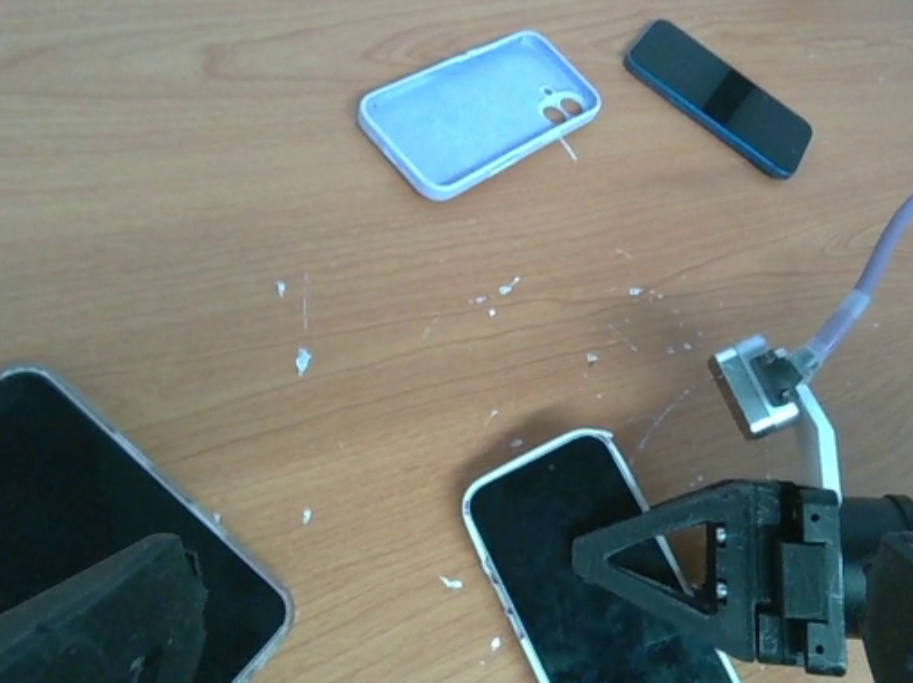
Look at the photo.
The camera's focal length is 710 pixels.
**pointing at the phone case near (452, 123): required horizontal and vertical move
[cm] No need to be exact. Just the number. Use signs: + is left and up.**
[5, 0]

**Would a move to the left bring the gripper in line with the edge-on phone near (51, 494)? Yes or no?**
Yes.

**Moving forward 30 centimeters along where it's aimed, does the hand stay short of the edge-on phone near (51, 494)? Yes or no?**
No.

**what depth is the phone case near (452, 123) at
[cm] No need to be exact. Just the number.**
42

